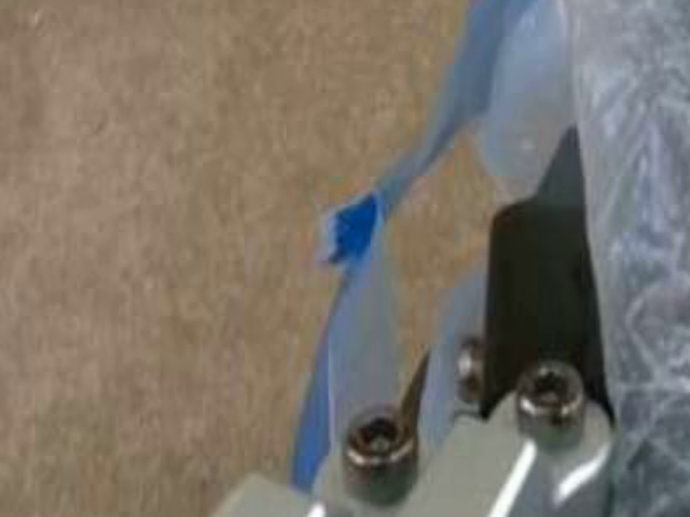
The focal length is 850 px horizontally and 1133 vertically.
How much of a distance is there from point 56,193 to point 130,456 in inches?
6.09

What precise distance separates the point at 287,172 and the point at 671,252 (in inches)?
19.83

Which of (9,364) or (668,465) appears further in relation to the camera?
(9,364)

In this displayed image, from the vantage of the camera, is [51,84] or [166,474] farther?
[51,84]

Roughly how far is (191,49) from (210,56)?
14 millimetres

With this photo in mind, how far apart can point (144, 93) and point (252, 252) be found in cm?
13.1

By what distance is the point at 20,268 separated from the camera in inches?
21.78

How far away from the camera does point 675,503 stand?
0.294ft

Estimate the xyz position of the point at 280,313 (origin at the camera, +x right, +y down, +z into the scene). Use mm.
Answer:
(-34, 24, 535)

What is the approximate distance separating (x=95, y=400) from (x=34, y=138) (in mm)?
161

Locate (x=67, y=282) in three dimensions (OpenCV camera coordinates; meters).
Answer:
(-0.155, 0.009, 0.548)

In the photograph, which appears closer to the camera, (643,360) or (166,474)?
(643,360)

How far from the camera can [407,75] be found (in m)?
0.637

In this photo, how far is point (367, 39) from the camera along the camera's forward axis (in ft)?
2.153

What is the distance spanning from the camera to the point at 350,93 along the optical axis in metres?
0.628

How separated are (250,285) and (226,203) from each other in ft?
0.178

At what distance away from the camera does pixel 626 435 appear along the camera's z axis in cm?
9.4

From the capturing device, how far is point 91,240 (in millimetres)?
563

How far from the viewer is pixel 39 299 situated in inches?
21.37

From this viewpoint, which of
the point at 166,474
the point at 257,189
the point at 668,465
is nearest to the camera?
the point at 668,465

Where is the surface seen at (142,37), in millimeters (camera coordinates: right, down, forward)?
(-138, -119, 652)

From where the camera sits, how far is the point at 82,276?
0.550 metres

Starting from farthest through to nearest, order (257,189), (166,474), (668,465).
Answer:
1. (257,189)
2. (166,474)
3. (668,465)
